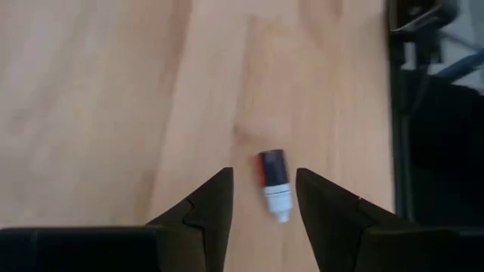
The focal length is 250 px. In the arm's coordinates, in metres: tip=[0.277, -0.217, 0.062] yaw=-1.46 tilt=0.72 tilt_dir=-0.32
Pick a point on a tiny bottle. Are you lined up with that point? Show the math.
Tiny bottle: at (274, 182)
Where the gripper would land if it went straight down: (226, 191)
Gap right in the picture ~ 0.029 m
Gap up in the picture ~ 0.006 m
Picture right, in the arm's axes = (cos(yaw), sin(yaw)) = (cos(-1.46), sin(-1.46)) = (0.111, -0.994)
Picture up, in the arm's axes = (-sin(yaw), cos(yaw)) = (0.994, 0.111)
Move = gap right * picture right + gap up * picture up = 0.029 * (0.111, -0.994) + 0.006 * (0.994, 0.111) = (0.009, -0.028) m
Target = tip + move = (0.277, -0.217) + (0.009, -0.028) = (0.286, -0.245) m
Distance to move = sqrt(0.009**2 + (-0.028)**2) = 0.029 m
Lined up (within 0.02 m)? 0.029 >= 0.02, so no
